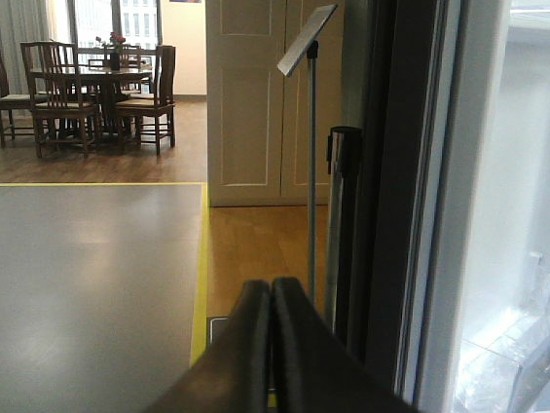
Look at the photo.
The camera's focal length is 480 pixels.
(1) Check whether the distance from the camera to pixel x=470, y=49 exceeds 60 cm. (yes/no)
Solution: no
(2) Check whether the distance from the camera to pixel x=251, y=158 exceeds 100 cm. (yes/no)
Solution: yes
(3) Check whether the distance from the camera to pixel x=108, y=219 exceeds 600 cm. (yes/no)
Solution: no
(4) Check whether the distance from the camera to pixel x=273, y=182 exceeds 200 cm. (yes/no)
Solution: yes
